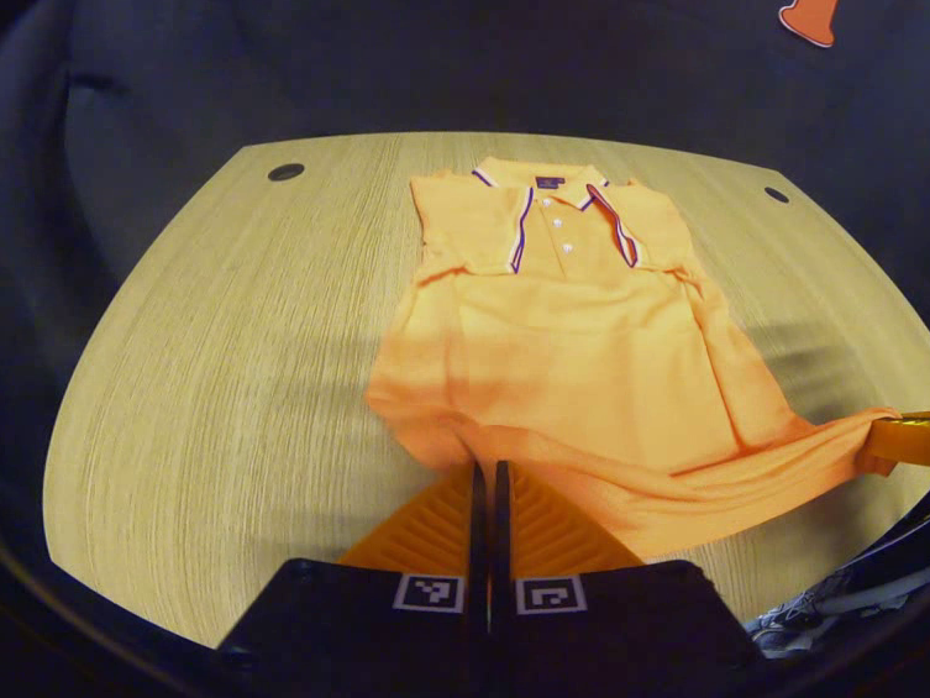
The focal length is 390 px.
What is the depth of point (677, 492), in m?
0.20
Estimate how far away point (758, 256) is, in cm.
42.8
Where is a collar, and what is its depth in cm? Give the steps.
Position in the image: (508, 174)
Edges: (477, 178), (598, 188)
Span in the image = √((598 - 477)² + (188 - 178)²) = 121 px
Actual span ≈ 15.5 cm
Distance = focal length × actual span / span in the image = 390 × 15.5 / 121 = 50.0 cm
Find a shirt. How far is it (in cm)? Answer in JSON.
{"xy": [568, 362], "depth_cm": 29.1}
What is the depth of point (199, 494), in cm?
18.9
